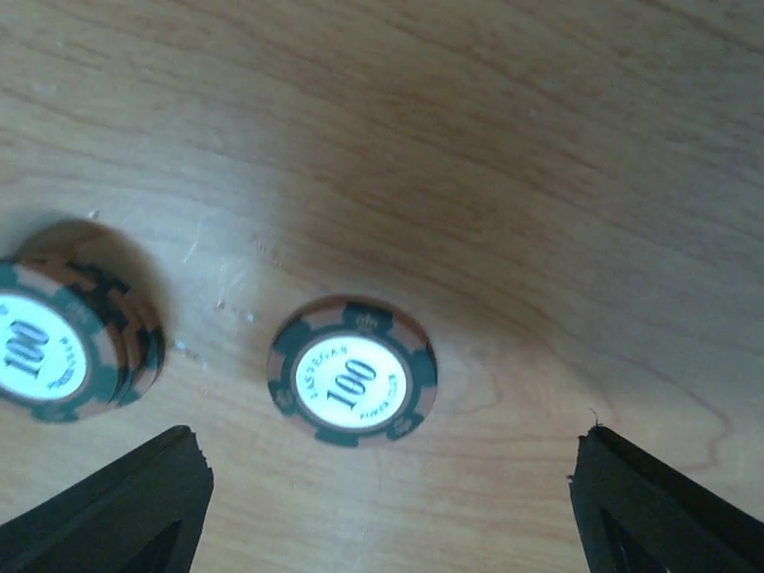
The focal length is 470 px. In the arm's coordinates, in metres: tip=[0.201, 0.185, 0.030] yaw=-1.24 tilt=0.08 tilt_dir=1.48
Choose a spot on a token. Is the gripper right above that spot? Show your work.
Token: at (351, 363)
Spot straight below the gripper: (393, 402)
Error right in the image ≈ -0.010 m
Error up in the image ≈ 0.011 m
Image right, in the arm's axes = (cos(yaw), sin(yaw)) = (cos(-1.24), sin(-1.24)) = (0.325, -0.946)
Image up, in the arm's axes = (-sin(yaw), cos(yaw)) = (0.946, 0.325)
Move = error right × image right + error up × image up = -0.010 × (0.325, -0.946) + 0.011 × (0.946, 0.325) = (0.007, 0.013) m
New position = tip + move = (0.201, 0.185) + (0.007, 0.013) = (0.208, 0.198) m
Length of the move = √(0.007² + 0.013²) = 0.015 m
Lined up (within 0.02 m)? 0.015 < 0.02, so yes
